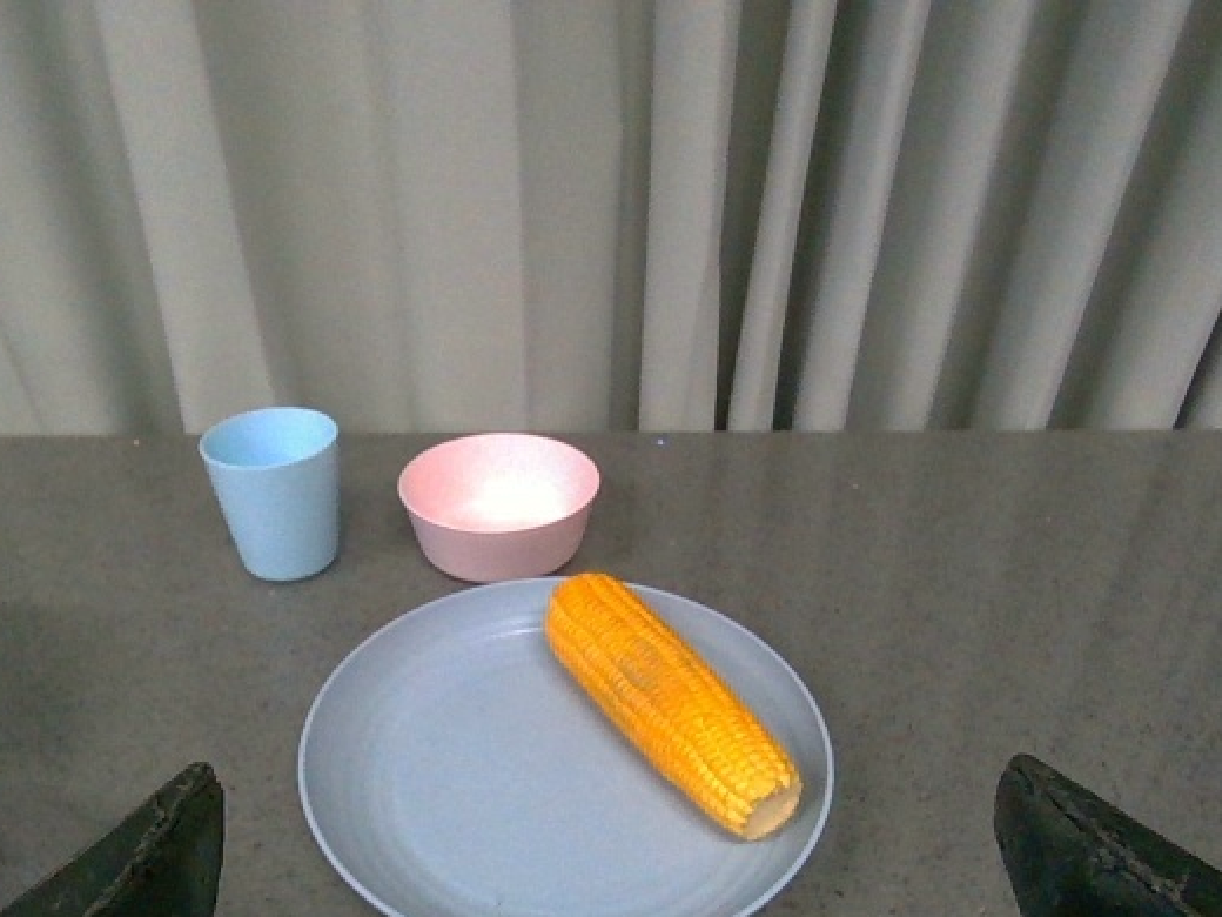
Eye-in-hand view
**Question:** Which is horizontally closer to the right edge of the image, the corn or the light blue cup? Return JSON.
**Answer:** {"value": "the corn"}

**Question:** To make space for a caption beside the light blue cup, away from the corn, should the image be padded on the right or left edge? Return JSON.
**Answer:** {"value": "left"}

